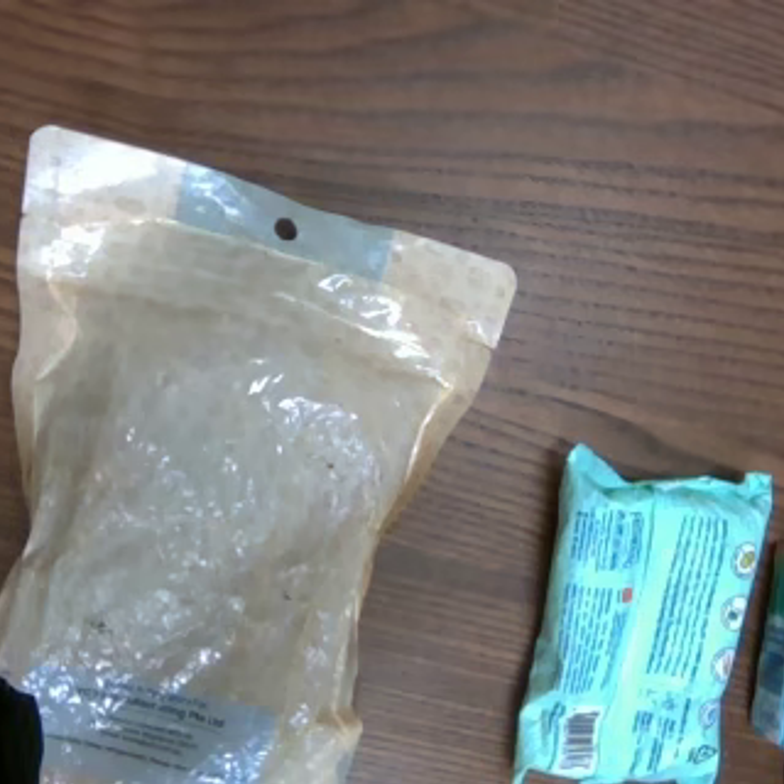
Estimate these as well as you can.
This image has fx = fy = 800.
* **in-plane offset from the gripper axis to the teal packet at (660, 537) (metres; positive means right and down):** [0.09, 0.08]
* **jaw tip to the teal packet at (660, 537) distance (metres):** 0.20
